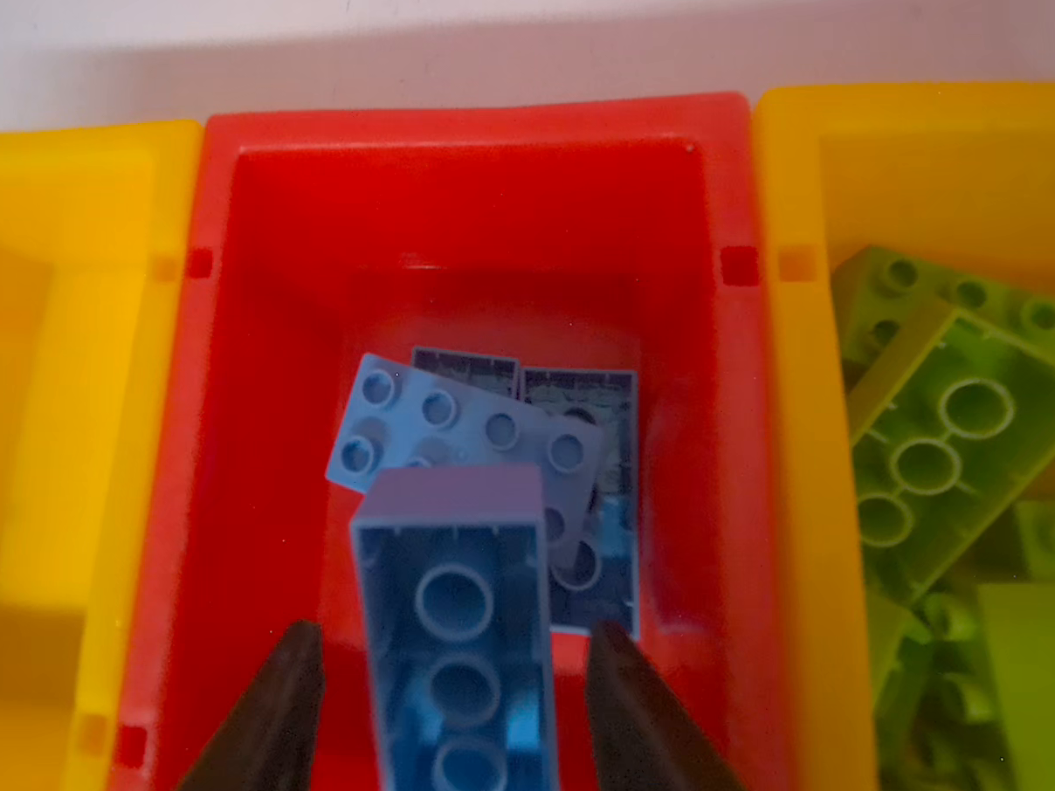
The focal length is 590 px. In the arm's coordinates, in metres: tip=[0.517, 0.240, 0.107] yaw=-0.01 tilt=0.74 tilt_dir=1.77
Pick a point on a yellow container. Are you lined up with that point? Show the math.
Yellow container: at (1001, 102)
Going straight down, the gripper lands at: (442, 650)
Error right in the image ≈ 0.104 m
Error up in the image ≈ 0.088 m
Image right, in the arm's axes = (cos(yaw), sin(yaw)) = (cos(-0.01), sin(-0.01)) = (1.000, -0.010)
Image up, in the arm's axes = (-sin(yaw), cos(yaw)) = (0.010, 1.000)
Move = error right × image right + error up × image up = 0.104 × (1.000, -0.010) + 0.088 × (0.010, 1.000) = (0.105, 0.087) m
New position = tip + move = (0.517, 0.240) + (0.105, 0.087) = (0.622, 0.327) m
Length of the move = √(0.105² + 0.087²) = 0.136 m
Lined up (within 0.02 m)? 0.136 ≥ 0.02, so no
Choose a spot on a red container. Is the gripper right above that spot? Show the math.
Red container: at (475, 120)
Going straight down, the gripper lands at: (442, 650)
Error right in the image ≈ 0.006 m
Error up in the image ≈ 0.096 m
Image right, in the arm's axes = (cos(yaw), sin(yaw)) = (cos(-0.01), sin(-0.01)) = (1.000, -0.010)
Image up, in the arm's axes = (-sin(yaw), cos(yaw)) = (0.010, 1.000)
Move = error right × image right + error up × image up = 0.006 × (1.000, -0.010) + 0.096 × (0.010, 1.000) = (0.007, 0.096) m
New position = tip + move = (0.517, 0.240) + (0.007, 0.096) = (0.524, 0.336) m
Length of the move = √(0.007² + 0.096²) = 0.096 m
Lined up (within 0.02 m)? 0.096 ≥ 0.02, so no
